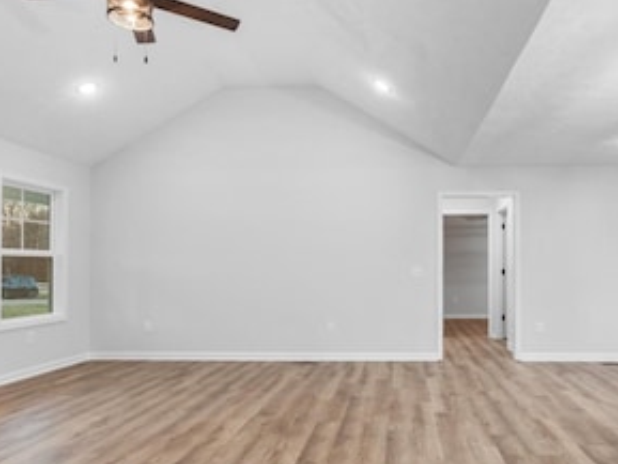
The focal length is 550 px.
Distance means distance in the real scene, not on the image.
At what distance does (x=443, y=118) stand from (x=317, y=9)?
1472 mm

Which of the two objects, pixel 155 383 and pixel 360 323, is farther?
pixel 360 323

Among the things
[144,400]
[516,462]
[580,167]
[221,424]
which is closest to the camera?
[516,462]

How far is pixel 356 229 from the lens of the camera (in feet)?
21.9

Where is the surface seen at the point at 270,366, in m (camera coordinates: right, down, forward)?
(-0.40, 1.57, 6.39)

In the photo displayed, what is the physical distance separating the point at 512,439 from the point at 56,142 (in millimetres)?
5447

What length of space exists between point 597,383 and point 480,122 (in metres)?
2.76

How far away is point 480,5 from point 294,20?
7.94ft

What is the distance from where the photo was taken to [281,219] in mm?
6839

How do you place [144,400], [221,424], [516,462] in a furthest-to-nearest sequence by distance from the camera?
[144,400] → [221,424] → [516,462]

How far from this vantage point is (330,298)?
6685 mm

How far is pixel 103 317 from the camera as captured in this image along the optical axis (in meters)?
7.12

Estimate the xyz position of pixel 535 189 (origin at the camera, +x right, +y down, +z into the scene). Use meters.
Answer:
(2.73, -0.50, 6.34)

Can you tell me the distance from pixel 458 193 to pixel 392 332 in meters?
1.85

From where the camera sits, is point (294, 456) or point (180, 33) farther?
point (180, 33)

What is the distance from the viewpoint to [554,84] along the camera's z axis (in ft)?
11.5

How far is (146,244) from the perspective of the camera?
7085mm

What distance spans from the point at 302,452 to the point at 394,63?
3.05 meters

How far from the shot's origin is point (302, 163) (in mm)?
6839

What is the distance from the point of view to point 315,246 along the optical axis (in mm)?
6757

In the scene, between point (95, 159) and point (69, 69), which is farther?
point (95, 159)

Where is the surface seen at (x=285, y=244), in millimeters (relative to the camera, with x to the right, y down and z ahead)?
(-234, 178, 6816)

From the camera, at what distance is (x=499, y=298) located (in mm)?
8298
